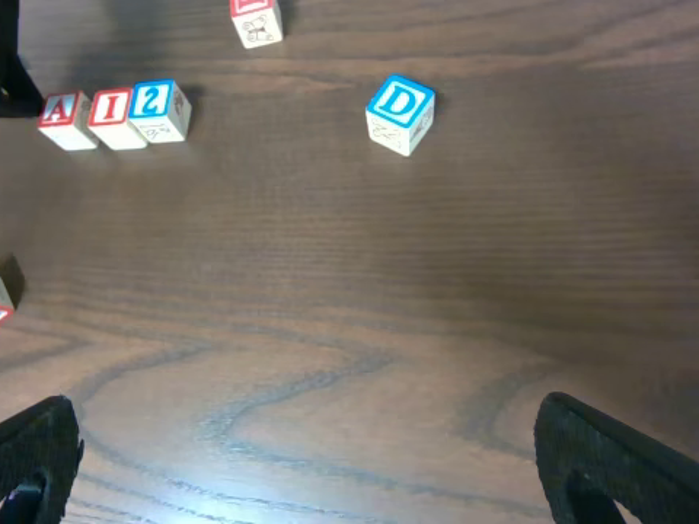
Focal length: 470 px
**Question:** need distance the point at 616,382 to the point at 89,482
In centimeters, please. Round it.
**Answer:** approx 29 cm

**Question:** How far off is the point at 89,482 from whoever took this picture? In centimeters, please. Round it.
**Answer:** I'd estimate 26 cm.

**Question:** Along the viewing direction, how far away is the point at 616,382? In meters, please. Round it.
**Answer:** About 0.25 m.

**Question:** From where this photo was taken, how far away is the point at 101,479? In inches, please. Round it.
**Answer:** 10 in, roughly.

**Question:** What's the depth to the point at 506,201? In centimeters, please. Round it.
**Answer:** It's about 28 cm away.

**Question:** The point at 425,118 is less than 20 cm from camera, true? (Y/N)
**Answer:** N

